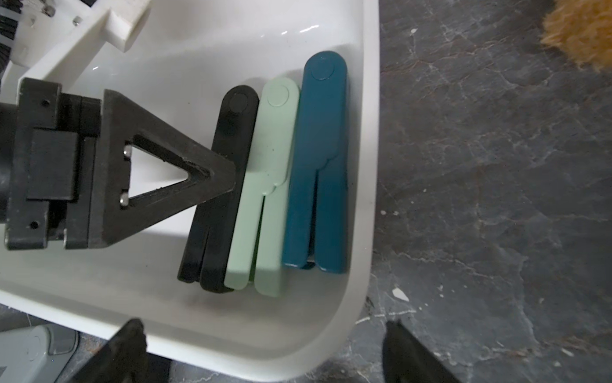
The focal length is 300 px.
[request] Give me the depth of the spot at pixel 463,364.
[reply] 17.8 cm.
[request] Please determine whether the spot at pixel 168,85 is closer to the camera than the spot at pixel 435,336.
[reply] Nope.
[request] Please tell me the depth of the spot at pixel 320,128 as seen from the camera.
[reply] 19.7 cm.
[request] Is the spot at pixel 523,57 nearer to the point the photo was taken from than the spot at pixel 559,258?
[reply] Nope.
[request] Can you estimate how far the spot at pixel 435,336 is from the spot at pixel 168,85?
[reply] 28.6 cm.
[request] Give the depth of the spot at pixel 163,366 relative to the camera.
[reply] 21.0 cm.
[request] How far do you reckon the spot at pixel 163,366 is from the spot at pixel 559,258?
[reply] 25.1 cm.
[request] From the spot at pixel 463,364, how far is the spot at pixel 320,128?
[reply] 14.6 cm.
